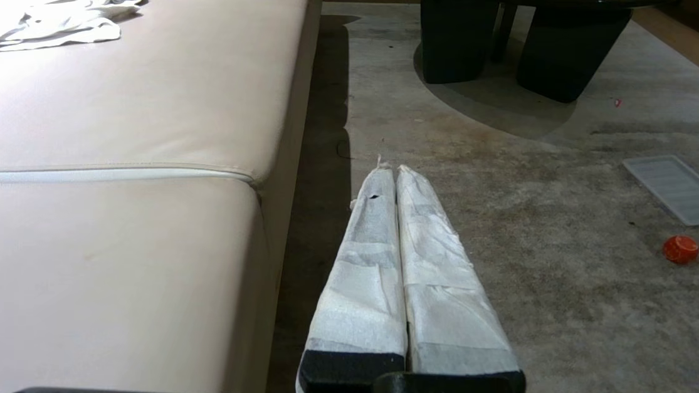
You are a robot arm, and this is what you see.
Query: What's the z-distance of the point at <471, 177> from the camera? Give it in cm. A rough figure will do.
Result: ~116 centimeters.
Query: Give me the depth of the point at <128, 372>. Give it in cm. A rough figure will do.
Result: ~31 centimeters.
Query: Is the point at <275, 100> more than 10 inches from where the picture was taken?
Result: Yes.
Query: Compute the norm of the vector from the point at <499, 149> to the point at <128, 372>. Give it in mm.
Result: ~1175 millimeters.
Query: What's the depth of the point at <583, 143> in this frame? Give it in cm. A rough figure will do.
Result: ~129 centimeters.
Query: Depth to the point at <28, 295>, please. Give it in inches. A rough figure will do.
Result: ~14 inches.
